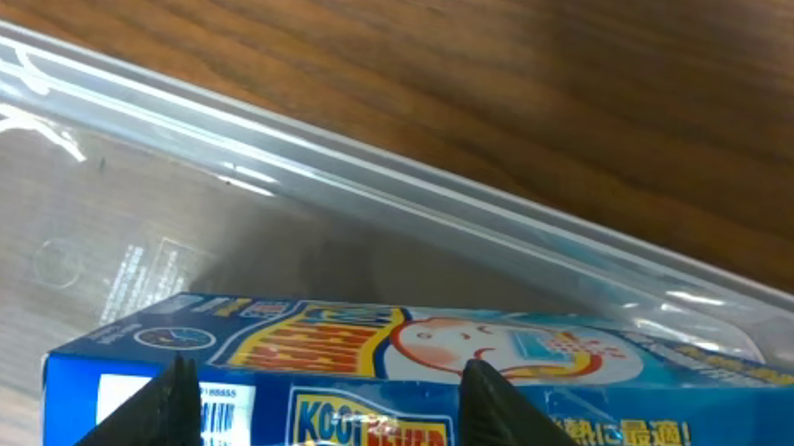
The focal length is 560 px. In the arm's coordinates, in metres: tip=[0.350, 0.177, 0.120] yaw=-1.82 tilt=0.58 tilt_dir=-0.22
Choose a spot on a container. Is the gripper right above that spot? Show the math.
Container: at (31, 187)
Spot straight below the gripper: (331, 384)
Gap right in the picture ≈ -0.129 m
Gap up in the picture ≈ 0.060 m
Picture right, in the arm's axes = (cos(yaw), sin(yaw)) = (cos(-1.82), sin(-1.82)) = (-0.247, -0.969)
Picture up, in the arm's axes = (-sin(yaw), cos(yaw)) = (0.969, -0.247)
Move = gap right × picture right + gap up × picture up = -0.129 × (-0.247, -0.969) + 0.060 × (0.969, -0.247) = (0.090, 0.110) m
New position = tip + move = (0.350, 0.177) + (0.090, 0.110) = (0.440, 0.287) m
Length of the move = √(0.090² + 0.110²) = 0.142 m
Lined up (within 0.02 m)? 0.142 ≥ 0.02, so no
